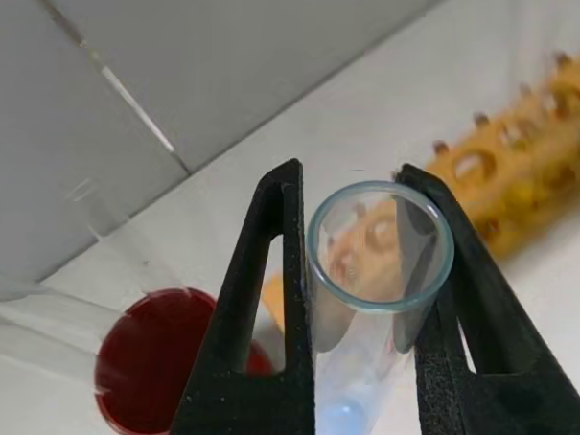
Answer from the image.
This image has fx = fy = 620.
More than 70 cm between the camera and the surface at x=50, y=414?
no
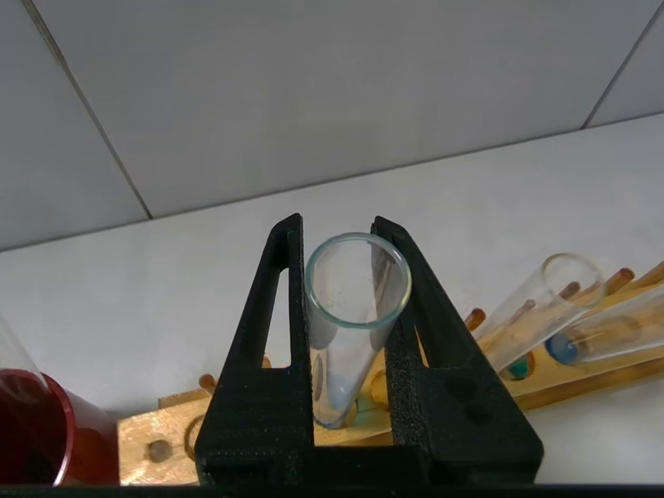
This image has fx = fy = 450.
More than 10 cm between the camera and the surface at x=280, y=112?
yes
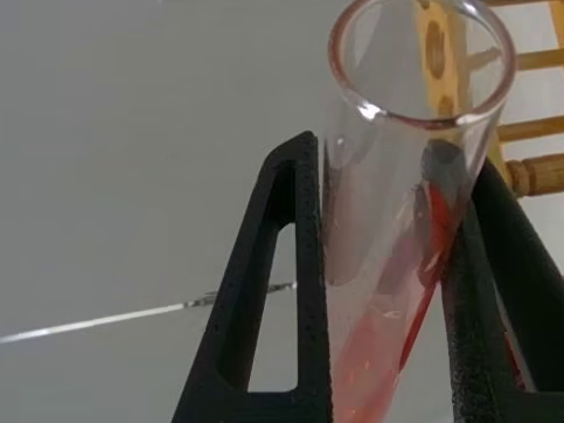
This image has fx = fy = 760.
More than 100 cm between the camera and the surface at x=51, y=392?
no
